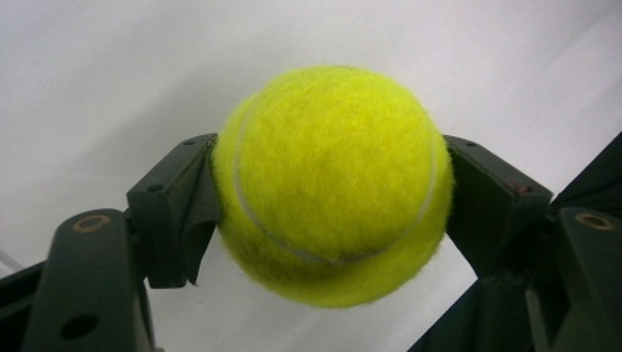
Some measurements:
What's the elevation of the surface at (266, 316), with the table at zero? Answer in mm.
approximately 0 millimeters

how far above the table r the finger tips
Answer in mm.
approximately 51 millimeters

